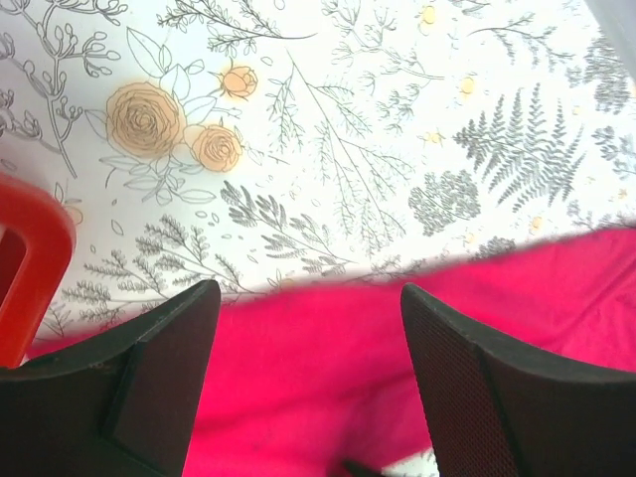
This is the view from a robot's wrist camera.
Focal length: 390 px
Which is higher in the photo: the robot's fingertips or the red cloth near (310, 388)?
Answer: The robot's fingertips are higher in the photo.
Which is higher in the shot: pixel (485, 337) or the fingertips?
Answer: In the shot, the fingertips appear higher than pixel (485, 337).
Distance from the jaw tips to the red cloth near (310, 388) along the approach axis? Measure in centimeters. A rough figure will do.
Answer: Around 3 centimeters to go.
